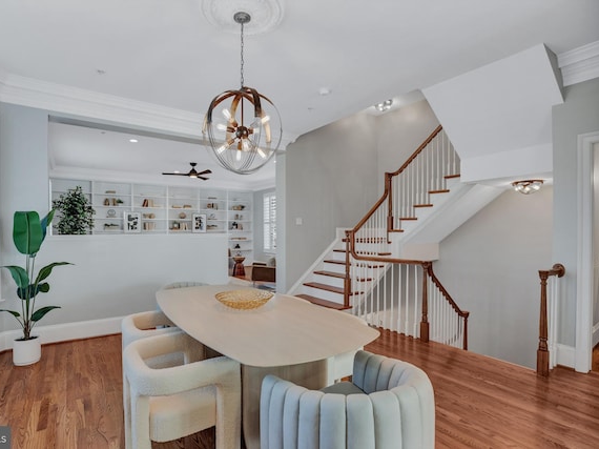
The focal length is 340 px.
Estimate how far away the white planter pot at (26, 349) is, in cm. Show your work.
Opposite edges: (30, 336), (30, 365)
Physical span ≈ 26.8 cm
Span in pixels = 365 - 336 = 29 px
Distance = focal length × physical span / span in pixels = 340 × 26.8 / 29 = 314.2 cm
